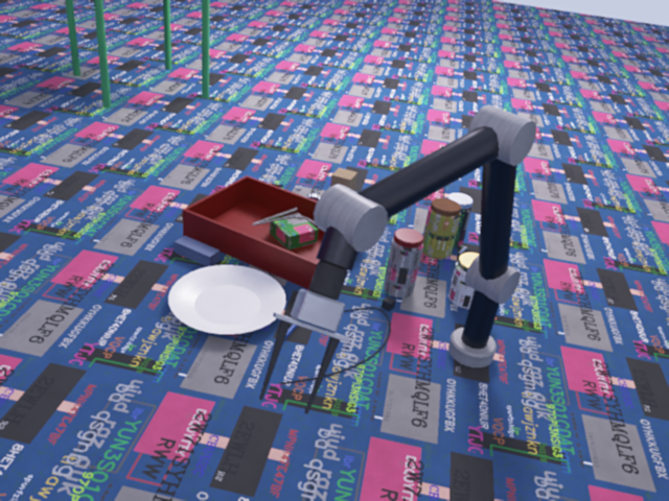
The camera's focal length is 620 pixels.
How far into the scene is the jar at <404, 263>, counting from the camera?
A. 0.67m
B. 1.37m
B

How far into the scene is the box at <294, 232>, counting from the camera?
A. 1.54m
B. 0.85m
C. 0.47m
A

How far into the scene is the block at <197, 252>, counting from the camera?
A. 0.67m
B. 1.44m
B

